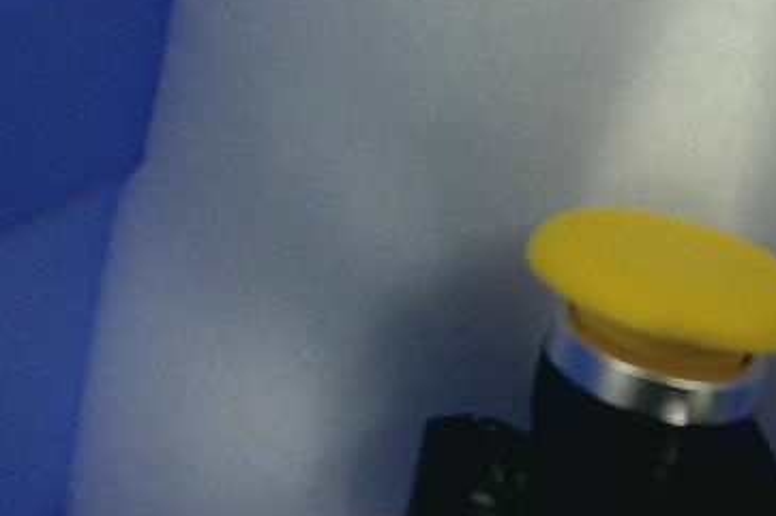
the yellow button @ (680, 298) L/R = Right.
